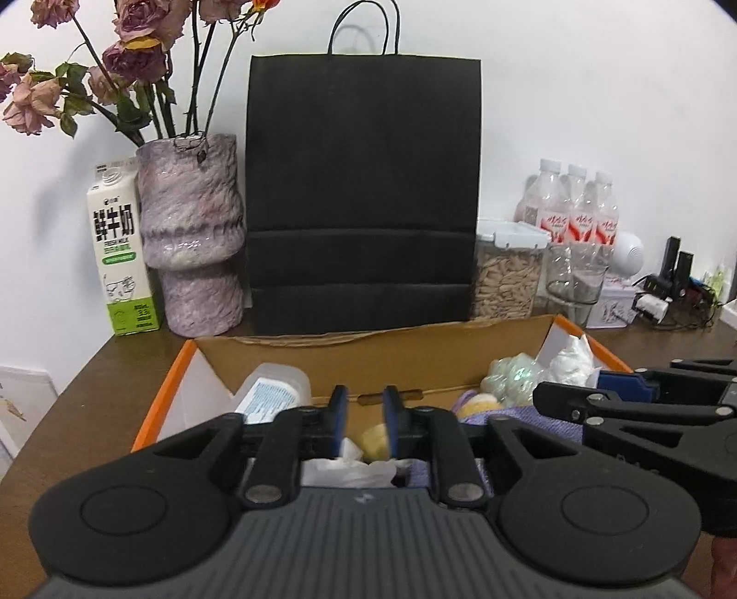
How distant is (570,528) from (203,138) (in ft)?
1.289

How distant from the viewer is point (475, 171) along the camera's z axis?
33.6cm

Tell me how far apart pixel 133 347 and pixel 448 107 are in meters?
0.467

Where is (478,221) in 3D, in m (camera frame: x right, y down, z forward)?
(0.157, -0.121, 0.450)

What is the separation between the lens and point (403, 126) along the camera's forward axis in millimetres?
321

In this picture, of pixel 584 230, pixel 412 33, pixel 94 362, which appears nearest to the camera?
pixel 94 362

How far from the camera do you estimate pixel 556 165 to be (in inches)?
16.32

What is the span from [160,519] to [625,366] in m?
0.291

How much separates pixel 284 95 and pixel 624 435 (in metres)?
0.382

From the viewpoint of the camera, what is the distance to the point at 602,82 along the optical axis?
39.0cm

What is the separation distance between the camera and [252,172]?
1.071 feet

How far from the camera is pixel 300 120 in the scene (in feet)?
1.026

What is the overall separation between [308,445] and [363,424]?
18.5 centimetres

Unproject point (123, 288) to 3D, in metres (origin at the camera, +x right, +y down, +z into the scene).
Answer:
(-0.316, -0.027, 0.369)

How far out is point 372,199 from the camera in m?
0.352

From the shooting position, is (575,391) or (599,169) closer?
(575,391)

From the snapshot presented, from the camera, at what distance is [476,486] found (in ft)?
0.201

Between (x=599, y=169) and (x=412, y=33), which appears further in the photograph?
(x=599, y=169)

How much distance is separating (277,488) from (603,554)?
0.062 metres

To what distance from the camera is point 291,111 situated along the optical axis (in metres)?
0.309

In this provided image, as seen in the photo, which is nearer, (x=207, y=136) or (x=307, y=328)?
(x=207, y=136)

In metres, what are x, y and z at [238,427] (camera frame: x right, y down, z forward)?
(-0.035, 0.033, 0.086)

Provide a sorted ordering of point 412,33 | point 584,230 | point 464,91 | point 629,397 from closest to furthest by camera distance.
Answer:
1. point 629,397
2. point 464,91
3. point 412,33
4. point 584,230
